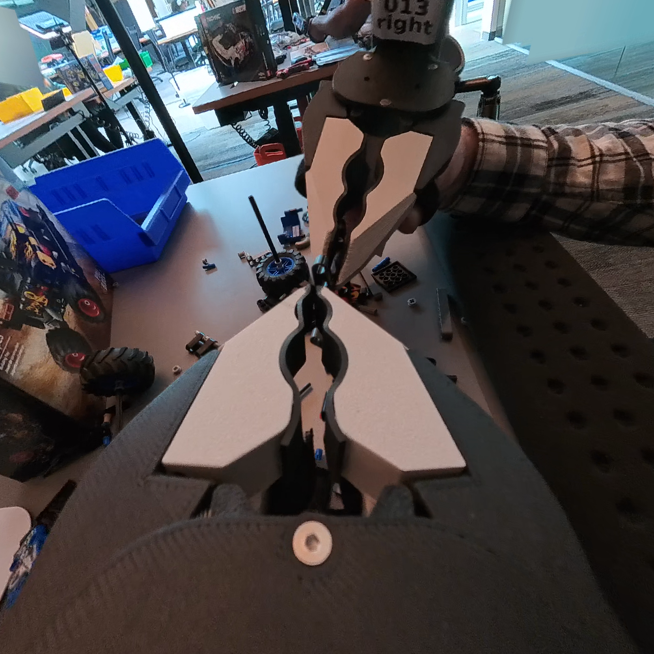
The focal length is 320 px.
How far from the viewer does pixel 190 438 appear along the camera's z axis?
0.069 metres

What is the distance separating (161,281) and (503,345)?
1.291 feet

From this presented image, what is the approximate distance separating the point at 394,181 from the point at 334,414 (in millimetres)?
139

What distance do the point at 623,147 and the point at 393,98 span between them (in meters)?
0.208

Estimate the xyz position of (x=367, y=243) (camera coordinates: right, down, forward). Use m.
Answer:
(0.020, -0.043, 0.162)

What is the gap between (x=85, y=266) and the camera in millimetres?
377

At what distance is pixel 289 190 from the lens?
19.61 inches

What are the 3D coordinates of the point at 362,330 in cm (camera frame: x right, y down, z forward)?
(1.1, 0.1, 10.4)

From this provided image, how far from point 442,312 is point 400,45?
18.3 centimetres

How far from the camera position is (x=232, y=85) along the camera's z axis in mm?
1492

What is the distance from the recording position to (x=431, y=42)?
188mm

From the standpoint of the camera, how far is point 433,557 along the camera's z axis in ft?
0.160

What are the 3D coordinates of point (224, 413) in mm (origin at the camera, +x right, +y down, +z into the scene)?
(-24, 20, 75)

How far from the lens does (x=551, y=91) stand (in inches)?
85.78

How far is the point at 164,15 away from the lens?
15.706ft

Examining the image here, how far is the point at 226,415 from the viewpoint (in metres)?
0.074

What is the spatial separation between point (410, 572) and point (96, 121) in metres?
3.204

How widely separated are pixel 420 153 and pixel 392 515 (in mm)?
178
